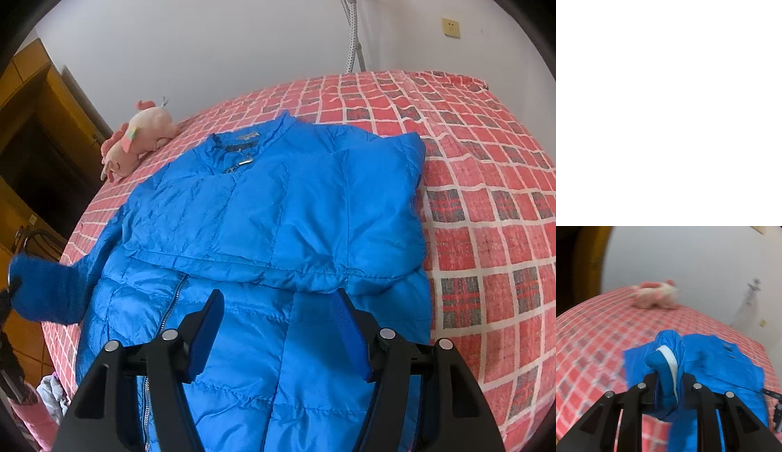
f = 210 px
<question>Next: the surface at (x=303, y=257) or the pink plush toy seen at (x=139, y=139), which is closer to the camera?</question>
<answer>the surface at (x=303, y=257)</answer>
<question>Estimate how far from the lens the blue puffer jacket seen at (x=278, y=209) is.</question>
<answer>roughly 8 inches</answer>
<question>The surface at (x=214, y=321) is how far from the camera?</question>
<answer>roughly 4 inches</answer>
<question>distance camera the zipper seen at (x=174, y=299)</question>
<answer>roughly 8 inches</answer>
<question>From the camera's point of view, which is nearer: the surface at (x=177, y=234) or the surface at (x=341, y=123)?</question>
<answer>the surface at (x=177, y=234)</answer>
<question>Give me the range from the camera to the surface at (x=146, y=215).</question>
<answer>roughly 11 inches</answer>
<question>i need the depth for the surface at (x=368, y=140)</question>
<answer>roughly 9 inches</answer>
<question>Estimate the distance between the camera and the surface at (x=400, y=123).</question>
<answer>roughly 10 inches</answer>
